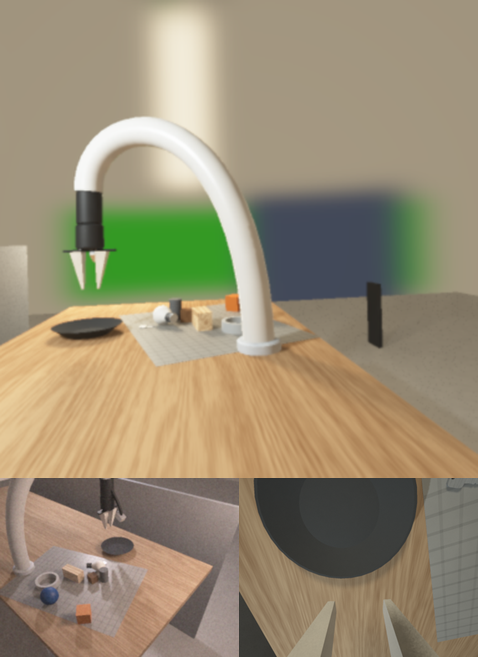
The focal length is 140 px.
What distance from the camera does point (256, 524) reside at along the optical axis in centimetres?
18.0

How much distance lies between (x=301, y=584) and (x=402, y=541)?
165mm

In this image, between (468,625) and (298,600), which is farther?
(468,625)

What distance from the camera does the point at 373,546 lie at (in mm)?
188

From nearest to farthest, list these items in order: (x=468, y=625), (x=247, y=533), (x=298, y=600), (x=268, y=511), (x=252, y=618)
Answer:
(x=268, y=511)
(x=247, y=533)
(x=298, y=600)
(x=468, y=625)
(x=252, y=618)

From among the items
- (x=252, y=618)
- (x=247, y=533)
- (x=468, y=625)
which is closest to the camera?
(x=247, y=533)

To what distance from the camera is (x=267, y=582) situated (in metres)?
0.227

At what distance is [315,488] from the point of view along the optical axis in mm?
158

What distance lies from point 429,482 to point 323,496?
11.9cm

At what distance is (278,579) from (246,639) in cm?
36.1

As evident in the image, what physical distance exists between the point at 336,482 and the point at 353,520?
1.72 inches

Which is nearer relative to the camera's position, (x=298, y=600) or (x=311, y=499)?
(x=311, y=499)

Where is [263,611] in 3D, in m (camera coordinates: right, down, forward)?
(-0.171, 0.080, 0.260)

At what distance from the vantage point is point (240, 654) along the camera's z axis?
1.345 feet

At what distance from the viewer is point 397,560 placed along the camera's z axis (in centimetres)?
21.1

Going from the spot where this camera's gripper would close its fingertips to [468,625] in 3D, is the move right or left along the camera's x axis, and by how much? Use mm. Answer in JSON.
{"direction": "right", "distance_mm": 221}

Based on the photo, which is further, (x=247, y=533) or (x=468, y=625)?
(x=468, y=625)

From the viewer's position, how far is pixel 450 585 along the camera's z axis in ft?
0.773

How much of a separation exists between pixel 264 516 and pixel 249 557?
0.274 feet

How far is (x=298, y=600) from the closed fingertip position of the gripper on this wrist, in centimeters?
18.8

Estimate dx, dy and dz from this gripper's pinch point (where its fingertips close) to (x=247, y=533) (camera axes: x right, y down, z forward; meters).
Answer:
(-0.145, -0.069, 0.092)

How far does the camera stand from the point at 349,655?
0.340 m

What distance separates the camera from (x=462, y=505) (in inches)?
6.82

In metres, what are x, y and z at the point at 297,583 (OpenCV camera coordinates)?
(-0.097, 0.025, 0.228)

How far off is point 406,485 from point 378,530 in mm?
56

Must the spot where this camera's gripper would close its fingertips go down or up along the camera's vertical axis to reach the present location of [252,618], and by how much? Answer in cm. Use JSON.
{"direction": "down", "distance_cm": 14.0}

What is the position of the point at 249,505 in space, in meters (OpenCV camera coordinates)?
(-0.128, -0.073, 0.169)
